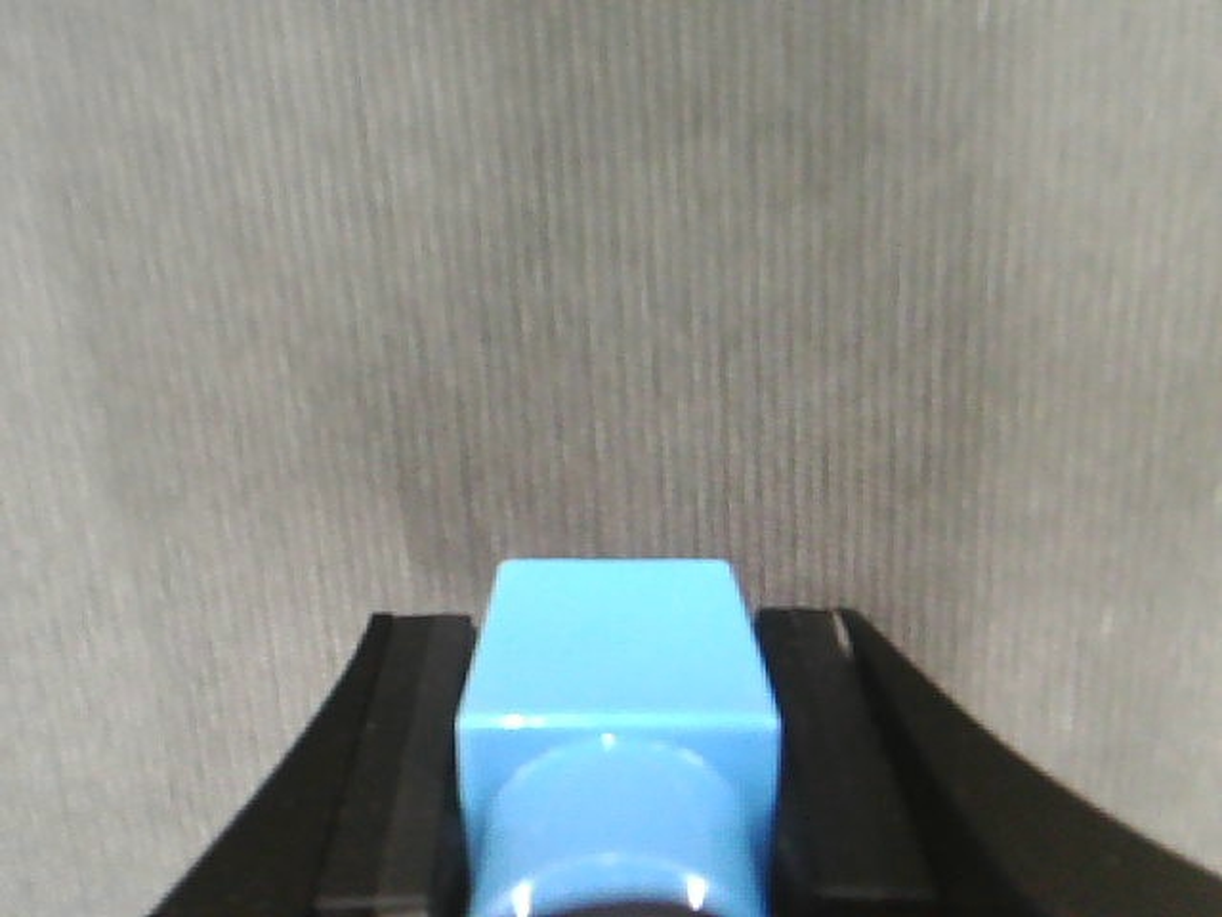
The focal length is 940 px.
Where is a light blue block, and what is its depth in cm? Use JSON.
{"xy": [615, 669], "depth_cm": 9.1}
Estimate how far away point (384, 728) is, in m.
0.087
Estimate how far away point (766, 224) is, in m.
0.127
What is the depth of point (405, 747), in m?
0.084
